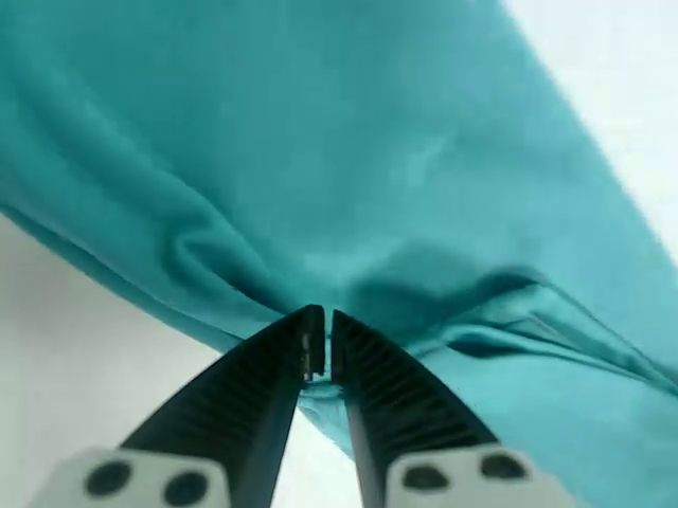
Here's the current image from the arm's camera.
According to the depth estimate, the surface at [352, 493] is 17.2 centimeters from the camera.
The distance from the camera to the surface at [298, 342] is 11.5 centimeters.
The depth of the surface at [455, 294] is 15.2 centimeters.
